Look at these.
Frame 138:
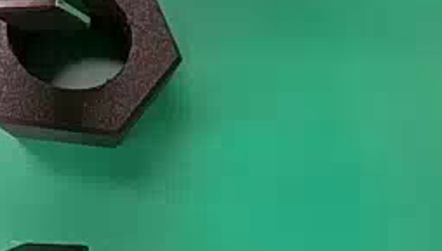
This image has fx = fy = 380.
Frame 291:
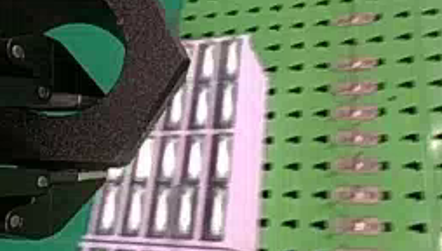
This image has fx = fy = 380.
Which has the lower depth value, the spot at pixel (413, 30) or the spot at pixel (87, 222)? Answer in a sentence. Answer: Comparing the spot at pixel (413, 30) and the spot at pixel (87, 222), the smaller distance from the camera belongs to the spot at pixel (87, 222).
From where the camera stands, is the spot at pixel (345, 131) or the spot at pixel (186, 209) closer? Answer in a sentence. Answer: Between the spot at pixel (345, 131) and the spot at pixel (186, 209), the one closer to the camera is the spot at pixel (186, 209).
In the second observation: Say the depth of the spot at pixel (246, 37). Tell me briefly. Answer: The depth of the spot at pixel (246, 37) is 60.5 centimeters.
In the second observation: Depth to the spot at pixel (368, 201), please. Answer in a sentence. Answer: The camera is separated from the spot at pixel (368, 201) by 58.5 centimeters.
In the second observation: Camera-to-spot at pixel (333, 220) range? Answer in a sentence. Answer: The camera is separated from the spot at pixel (333, 220) by 59.3 centimeters.
